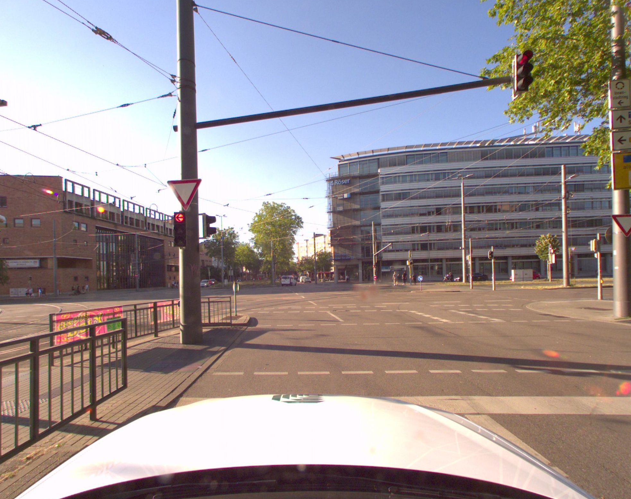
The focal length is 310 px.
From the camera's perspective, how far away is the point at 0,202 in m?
49.1

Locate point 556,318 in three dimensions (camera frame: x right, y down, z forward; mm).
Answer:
(8190, 2365, 11125)

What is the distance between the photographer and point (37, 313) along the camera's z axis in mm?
16468

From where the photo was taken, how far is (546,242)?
138 feet

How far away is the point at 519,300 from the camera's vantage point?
17.7m

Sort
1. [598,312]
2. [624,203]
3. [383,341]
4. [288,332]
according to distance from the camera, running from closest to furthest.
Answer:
[383,341] → [288,332] → [598,312] → [624,203]

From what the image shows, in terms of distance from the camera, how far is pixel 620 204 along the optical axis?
62008 mm

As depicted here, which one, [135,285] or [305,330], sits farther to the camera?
[135,285]

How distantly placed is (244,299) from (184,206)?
17.2m

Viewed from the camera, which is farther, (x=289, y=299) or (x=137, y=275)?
(x=137, y=275)

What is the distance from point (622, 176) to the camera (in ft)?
36.2

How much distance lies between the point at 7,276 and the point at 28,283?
3265 mm

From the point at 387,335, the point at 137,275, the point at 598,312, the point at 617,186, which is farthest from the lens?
the point at 137,275

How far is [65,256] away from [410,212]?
2471 inches

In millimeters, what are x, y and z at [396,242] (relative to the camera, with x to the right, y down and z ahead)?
(15291, -1106, 61152)

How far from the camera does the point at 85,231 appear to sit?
5614cm

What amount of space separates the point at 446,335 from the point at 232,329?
234 inches

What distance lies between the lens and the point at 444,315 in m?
12.2

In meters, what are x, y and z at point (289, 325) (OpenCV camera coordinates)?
(-0.88, 2.43, 9.88)

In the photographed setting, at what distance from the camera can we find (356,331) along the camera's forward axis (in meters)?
8.64

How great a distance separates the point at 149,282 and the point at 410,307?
2755 inches

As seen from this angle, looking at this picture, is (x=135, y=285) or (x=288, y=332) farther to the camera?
(x=135, y=285)

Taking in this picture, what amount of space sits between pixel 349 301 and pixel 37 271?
189ft
